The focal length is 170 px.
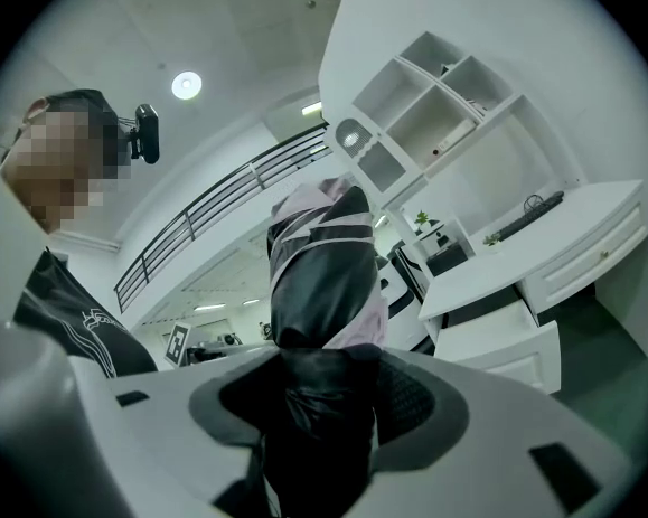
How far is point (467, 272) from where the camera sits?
613mm

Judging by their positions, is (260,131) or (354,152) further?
(260,131)

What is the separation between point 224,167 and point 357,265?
3.844 m

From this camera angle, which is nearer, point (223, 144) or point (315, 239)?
point (315, 239)

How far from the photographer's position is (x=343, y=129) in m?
0.912

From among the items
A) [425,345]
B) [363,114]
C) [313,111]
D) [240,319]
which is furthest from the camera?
[240,319]

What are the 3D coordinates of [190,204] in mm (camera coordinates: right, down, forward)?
(-2526, -1064, 2678)

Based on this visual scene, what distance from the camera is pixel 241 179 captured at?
268.9 centimetres

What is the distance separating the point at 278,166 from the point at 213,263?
1.989 metres

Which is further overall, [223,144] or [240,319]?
[240,319]

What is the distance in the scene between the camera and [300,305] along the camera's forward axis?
9.3cm

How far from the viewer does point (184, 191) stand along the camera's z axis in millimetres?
2799

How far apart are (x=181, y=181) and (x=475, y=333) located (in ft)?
15.543

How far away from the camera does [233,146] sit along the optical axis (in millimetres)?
2962

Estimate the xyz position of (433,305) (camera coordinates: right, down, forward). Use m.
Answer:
(0.430, 0.181, 0.578)

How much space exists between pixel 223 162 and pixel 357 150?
10.635 feet

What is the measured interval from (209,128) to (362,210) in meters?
4.351

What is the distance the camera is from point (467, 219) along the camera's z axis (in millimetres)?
1241

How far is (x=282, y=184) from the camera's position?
2.425m

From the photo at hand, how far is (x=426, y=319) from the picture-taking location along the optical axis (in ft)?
1.918

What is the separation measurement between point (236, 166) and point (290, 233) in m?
3.642

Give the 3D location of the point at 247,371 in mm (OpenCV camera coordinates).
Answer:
(-36, 53, 66)

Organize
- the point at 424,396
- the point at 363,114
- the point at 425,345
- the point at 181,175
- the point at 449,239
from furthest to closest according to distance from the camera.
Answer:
the point at 181,175, the point at 449,239, the point at 425,345, the point at 363,114, the point at 424,396
